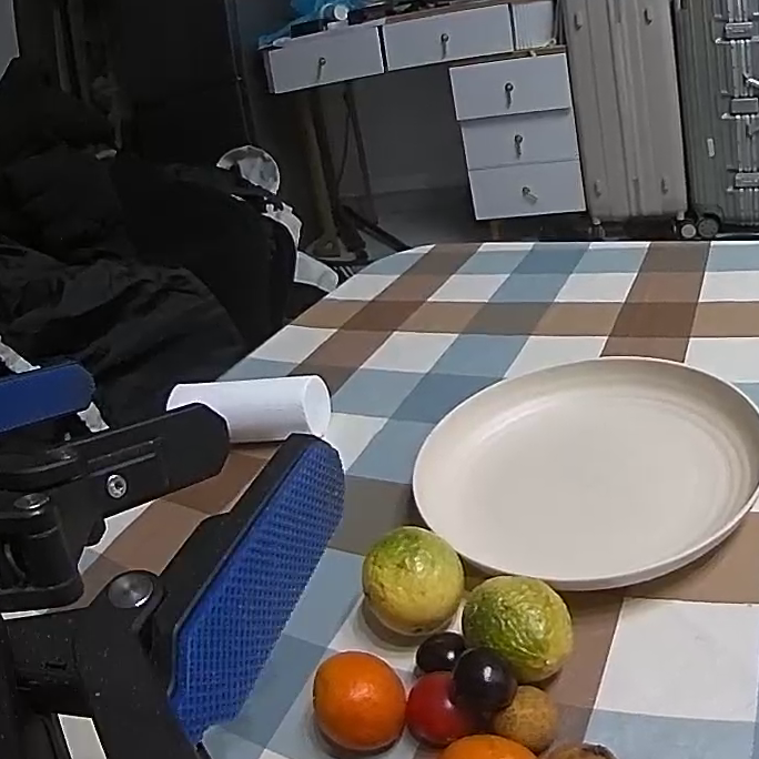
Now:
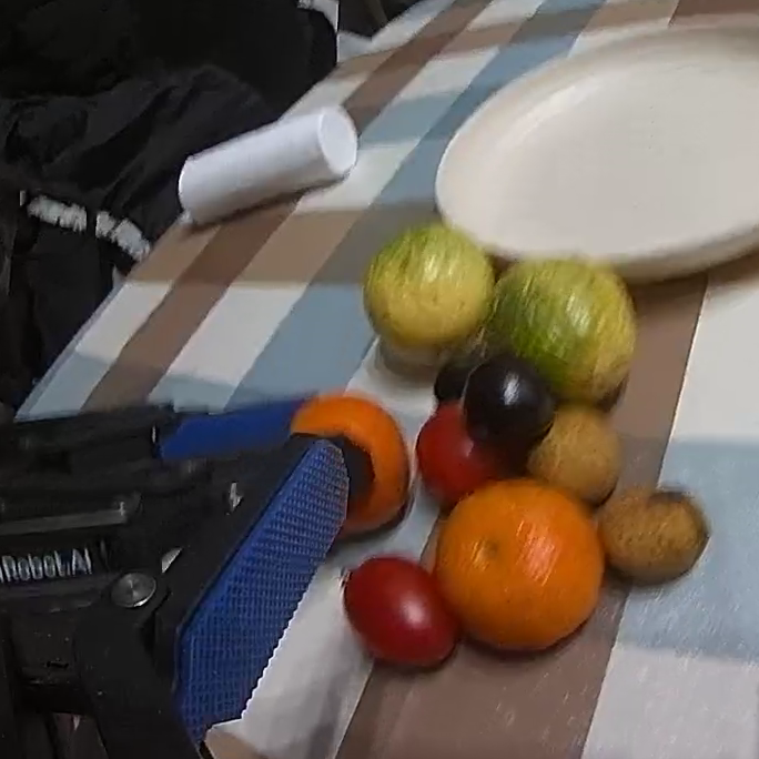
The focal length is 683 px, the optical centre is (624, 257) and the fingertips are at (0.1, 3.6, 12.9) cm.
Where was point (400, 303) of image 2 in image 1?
[395, 593]
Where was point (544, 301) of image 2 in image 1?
[513, 613]
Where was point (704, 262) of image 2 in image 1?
[624, 584]
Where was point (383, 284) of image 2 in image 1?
[382, 575]
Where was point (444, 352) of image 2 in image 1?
[425, 630]
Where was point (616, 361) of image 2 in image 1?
[561, 656]
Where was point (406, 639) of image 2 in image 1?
out of view
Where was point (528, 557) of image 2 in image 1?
out of view
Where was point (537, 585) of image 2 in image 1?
out of view
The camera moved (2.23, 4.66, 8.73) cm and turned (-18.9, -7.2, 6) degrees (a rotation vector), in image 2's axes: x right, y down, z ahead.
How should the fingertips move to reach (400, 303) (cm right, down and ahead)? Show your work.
In image 1: (395, 593)
Lens distortion: too large to triangulate
Depth ≈ 22.8 cm
Right of the camera ≈ -7.8 cm
Down from the camera ≈ 1.6 cm
From the fingertips = (right, down, depth) - fingertips = (-7.8, 1.6, 22.8) - (0.1, 3.6, 12.9) = (-7.9, -2.0, 9.9) cm
Between the fingers? no
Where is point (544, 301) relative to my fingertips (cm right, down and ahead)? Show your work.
In image 1: (513, 613)
Lens distortion: too large to triangulate
Depth ≈ 19.8 cm
Right of the camera = (x - centre x) × depth / focal length = (544 - 624) × 19.8 / 683 = -2.3 cm
Down from the camera = (y - centre y) × depth / focal length = (301 - 257) × 19.8 / 683 = 1.3 cm
From the fingertips = (right, down, depth) - fingertips = (-2.3, 1.3, 19.8) - (0.1, 3.6, 12.9) = (-2.4, -2.3, 6.9) cm
Between the fingers? no
